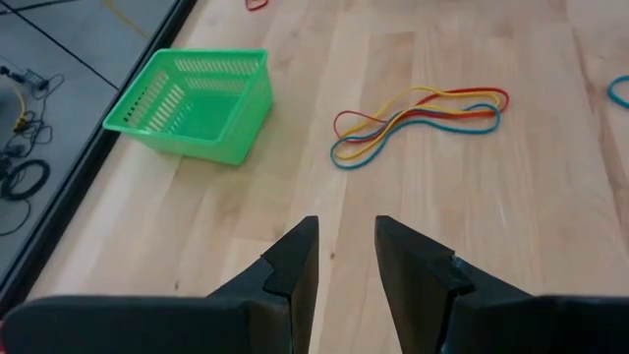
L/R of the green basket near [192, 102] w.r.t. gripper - Left
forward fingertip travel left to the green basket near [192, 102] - 29.8 cm
